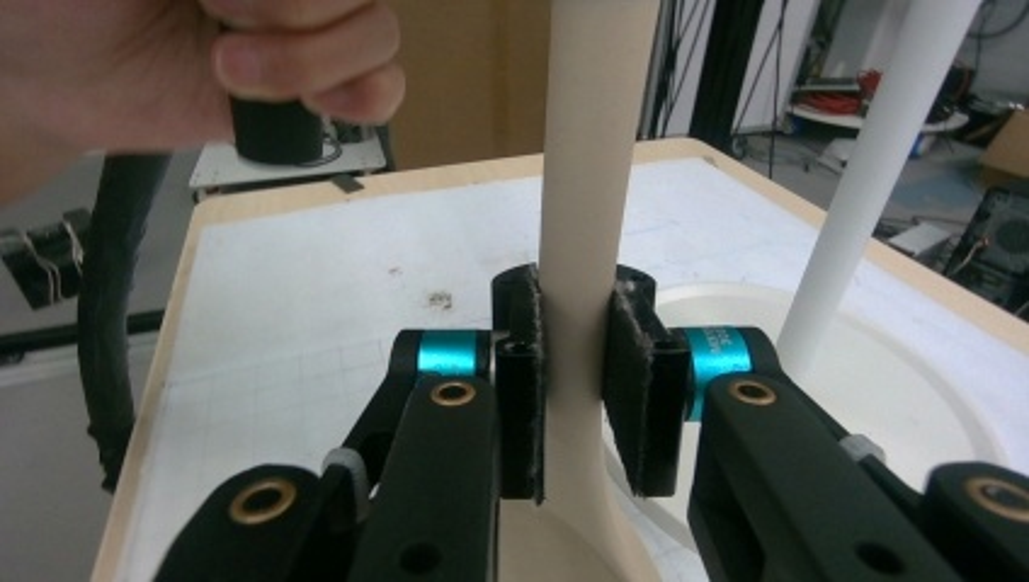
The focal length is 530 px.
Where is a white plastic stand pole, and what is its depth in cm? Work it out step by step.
Pixel: (877, 170)
Endpoints: (845, 170), (891, 191)
Size in the image = sqrt((891 - 845)^2 + (191 - 170)^2) = 51 px
True size: about 1.9 cm
Distance from the camera = focal length * true size / size in the image = 530 * 1.9 / 51 = 19.7 cm
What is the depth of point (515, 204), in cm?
49.8
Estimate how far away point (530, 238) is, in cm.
44.4
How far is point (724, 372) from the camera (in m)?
0.082
